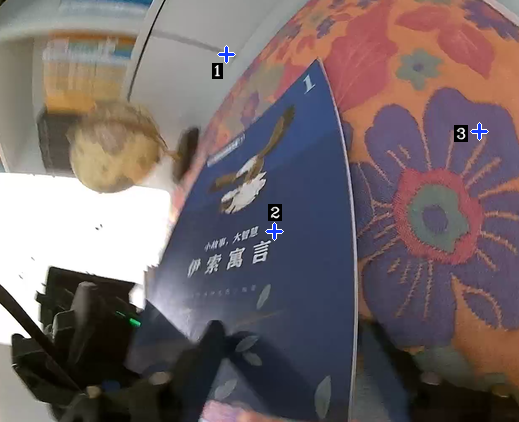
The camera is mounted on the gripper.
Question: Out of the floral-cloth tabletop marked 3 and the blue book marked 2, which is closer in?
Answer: The floral-cloth tabletop

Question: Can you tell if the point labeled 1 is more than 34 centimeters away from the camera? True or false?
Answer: True

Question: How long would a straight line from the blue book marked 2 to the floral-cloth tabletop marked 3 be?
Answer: 12.3 centimeters

